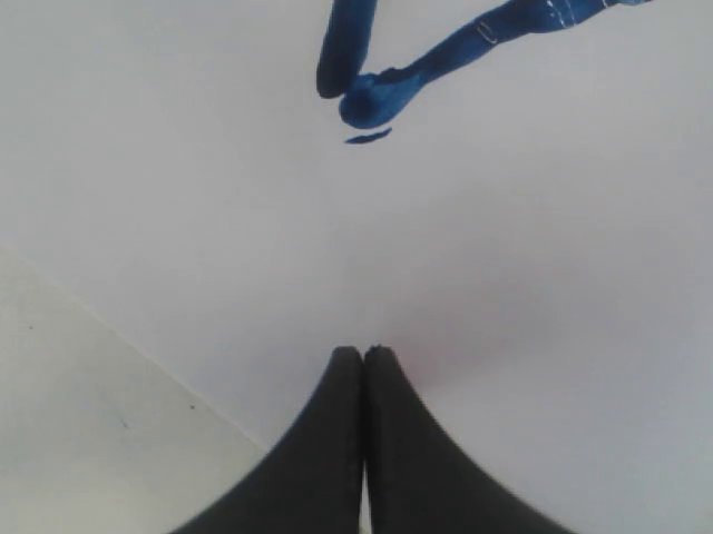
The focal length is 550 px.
Operator: Give the pixel coordinates of the paper. It may not be in the frame, in which case answer 'NOT_FOUND'.
Robot: (445, 245)
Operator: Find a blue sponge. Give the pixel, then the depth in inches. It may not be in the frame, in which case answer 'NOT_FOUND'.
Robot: NOT_FOUND
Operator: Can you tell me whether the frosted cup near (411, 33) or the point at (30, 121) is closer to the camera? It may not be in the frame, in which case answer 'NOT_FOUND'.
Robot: NOT_FOUND
